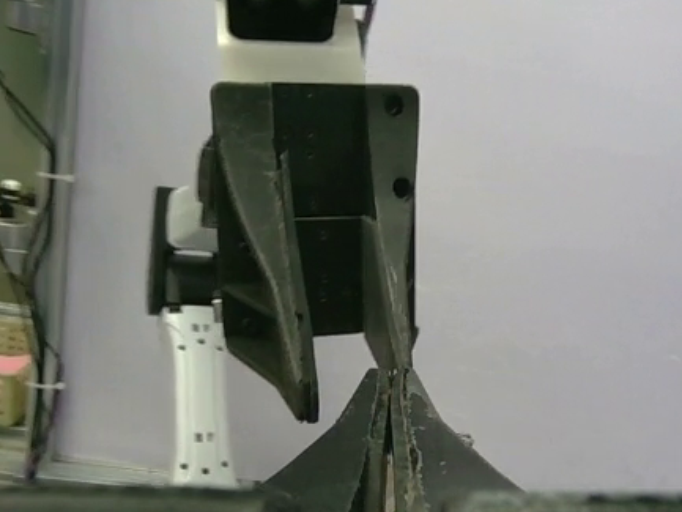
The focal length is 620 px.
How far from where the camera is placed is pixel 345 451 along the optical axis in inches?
3.61

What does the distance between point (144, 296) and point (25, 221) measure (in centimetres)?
15.6

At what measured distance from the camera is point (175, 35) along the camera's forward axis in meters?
0.735

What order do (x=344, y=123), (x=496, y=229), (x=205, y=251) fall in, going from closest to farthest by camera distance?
(x=344, y=123), (x=205, y=251), (x=496, y=229)

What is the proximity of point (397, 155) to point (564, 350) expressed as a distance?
2.220ft

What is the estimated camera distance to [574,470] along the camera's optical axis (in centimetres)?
84.9

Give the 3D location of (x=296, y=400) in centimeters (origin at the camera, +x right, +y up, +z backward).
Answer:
(-1.3, -4.4, -18.5)

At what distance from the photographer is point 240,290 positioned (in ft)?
0.771

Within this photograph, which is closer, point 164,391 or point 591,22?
point 591,22

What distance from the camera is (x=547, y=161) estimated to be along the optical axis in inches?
30.42

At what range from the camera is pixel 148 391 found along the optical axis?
815 millimetres

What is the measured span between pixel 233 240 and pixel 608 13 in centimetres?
69.0

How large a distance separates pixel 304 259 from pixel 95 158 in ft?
1.944

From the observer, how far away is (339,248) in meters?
0.243

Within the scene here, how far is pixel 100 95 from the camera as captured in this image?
2.448 ft

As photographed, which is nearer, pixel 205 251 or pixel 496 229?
pixel 205 251

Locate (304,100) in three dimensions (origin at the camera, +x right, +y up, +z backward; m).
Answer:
(-0.013, 0.057, -0.233)

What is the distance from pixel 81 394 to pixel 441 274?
0.492 m

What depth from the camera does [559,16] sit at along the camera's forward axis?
74.3 cm

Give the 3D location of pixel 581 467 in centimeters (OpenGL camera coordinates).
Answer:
(35.0, -30.7, -84.9)

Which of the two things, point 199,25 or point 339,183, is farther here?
point 199,25

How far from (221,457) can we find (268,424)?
30.7 centimetres

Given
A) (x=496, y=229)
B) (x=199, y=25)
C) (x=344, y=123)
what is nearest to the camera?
(x=344, y=123)
